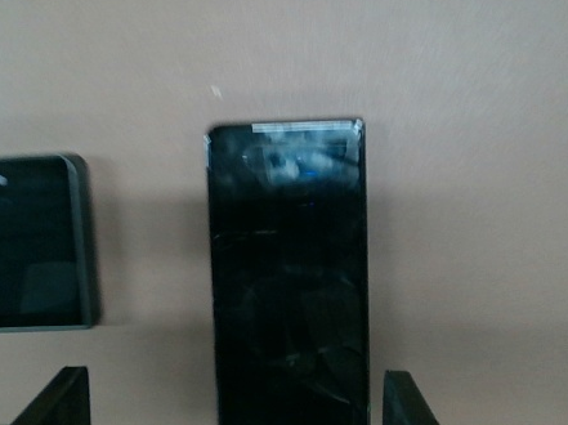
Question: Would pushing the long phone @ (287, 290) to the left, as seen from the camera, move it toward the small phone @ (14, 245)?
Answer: yes

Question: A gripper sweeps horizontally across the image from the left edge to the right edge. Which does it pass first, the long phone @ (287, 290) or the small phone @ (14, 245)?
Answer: the small phone

